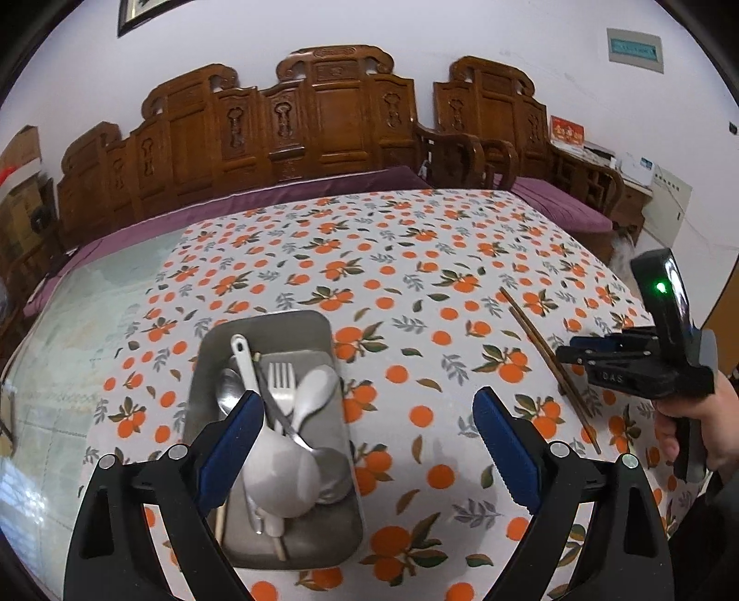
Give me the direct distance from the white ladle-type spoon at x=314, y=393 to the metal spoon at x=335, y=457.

6 cm

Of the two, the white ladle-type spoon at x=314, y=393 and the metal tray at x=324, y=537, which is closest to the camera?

The metal tray

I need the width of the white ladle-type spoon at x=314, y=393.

3 cm

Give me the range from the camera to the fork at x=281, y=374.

24 cm

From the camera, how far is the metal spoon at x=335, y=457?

20 cm

